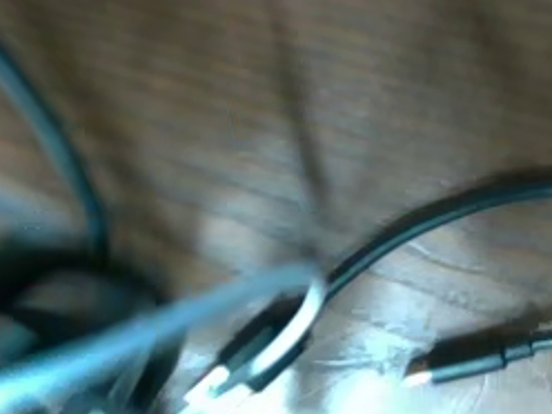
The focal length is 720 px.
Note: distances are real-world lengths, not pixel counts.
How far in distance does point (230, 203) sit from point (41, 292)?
2.34 inches

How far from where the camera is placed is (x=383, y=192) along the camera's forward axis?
0.177 metres

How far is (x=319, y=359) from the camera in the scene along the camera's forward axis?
18.5 cm

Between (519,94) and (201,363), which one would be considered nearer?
(519,94)

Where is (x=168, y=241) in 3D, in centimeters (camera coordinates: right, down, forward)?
(-2.8, 0.9, 19.5)

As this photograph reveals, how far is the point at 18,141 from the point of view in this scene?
0.671 ft

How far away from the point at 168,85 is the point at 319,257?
0.059 m

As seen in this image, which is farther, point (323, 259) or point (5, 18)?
point (5, 18)

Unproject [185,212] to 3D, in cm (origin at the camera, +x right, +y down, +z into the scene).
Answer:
(-2.3, 0.2, 19.3)

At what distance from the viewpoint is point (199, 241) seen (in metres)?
0.192

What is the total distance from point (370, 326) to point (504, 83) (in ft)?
0.222

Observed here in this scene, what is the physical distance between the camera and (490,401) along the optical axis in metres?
0.173

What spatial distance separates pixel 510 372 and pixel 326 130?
7.6 cm

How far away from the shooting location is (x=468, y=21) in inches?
6.66

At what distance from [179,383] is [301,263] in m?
0.048

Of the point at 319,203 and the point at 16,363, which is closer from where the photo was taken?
the point at 319,203

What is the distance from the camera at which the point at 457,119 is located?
0.562 feet

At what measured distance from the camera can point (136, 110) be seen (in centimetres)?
19.4

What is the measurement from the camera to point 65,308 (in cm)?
20.3

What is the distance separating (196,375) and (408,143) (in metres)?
0.083

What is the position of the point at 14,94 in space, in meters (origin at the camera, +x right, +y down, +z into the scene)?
(-0.069, -0.030, 0.204)
